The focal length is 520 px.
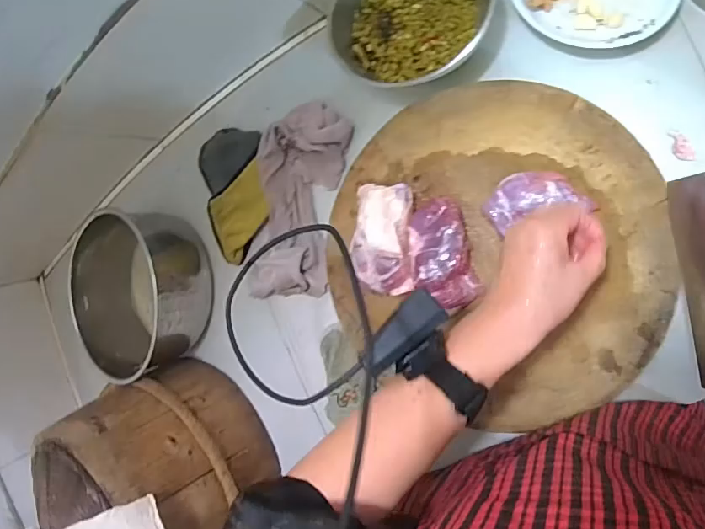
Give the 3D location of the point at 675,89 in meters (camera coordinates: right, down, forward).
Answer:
(0.324, -0.204, 0.456)

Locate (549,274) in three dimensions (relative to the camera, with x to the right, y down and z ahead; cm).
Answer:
(14.6, 0.7, 36.6)

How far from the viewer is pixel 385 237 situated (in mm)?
515

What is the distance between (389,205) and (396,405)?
0.232 metres

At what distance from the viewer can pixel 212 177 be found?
71.7 cm

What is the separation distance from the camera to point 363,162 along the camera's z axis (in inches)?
22.31

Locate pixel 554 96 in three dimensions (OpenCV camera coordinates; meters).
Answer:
(0.186, -0.171, 0.466)

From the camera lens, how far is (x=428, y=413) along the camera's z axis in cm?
34.7

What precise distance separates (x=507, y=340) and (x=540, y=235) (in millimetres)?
84

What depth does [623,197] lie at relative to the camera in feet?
1.436

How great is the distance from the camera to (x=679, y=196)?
386mm

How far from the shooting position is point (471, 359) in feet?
1.178

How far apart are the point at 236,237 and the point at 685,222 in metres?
0.546

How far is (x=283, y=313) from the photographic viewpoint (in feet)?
2.310

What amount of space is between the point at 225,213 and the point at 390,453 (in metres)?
0.450

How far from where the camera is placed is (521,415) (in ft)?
1.630
